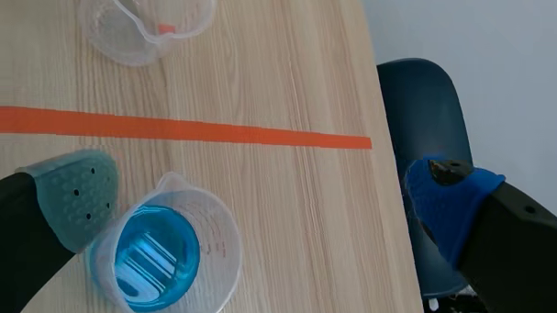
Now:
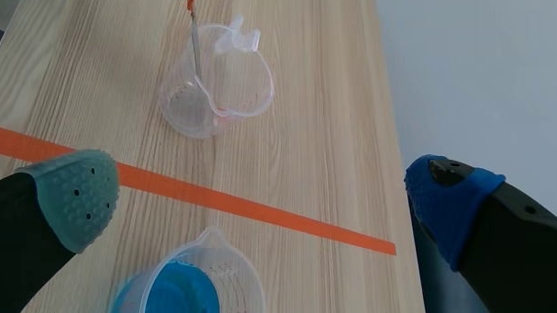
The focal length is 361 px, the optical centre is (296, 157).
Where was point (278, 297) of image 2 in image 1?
[258, 213]
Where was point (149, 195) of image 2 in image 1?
[100, 139]
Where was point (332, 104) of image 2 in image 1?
out of view
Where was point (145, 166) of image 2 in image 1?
[87, 108]
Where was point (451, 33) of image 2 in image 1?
out of view
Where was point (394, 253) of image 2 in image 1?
[369, 147]
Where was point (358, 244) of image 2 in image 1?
[333, 146]
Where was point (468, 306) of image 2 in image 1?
hidden
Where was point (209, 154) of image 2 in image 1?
[159, 80]
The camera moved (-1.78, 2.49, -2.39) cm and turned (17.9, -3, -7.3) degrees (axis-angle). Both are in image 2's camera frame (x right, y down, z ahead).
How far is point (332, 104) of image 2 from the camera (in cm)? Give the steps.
Same point in image 1: out of view, so can't triangulate
Depth by eye ≈ 59.1 cm
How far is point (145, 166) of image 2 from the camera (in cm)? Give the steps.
Same point in image 1: (87, 108)
Lens distortion: small
Without the rotation = (87, 108) rotated by (-17.9, 3, 7.3) degrees = (113, 197)
Disparity in x = 113 − 145 = -32 px
Pixels from centre = 113 − 296 = -183 px
Depth = (focal length × move right − pixels from centre × move ahead) / disparity = (361 × (-1.78) − (-183) × (-2.39)) / (-32) = (-642.58 − 437.37) / (-32) = -1079.95 / (-32) = 33.7 cm
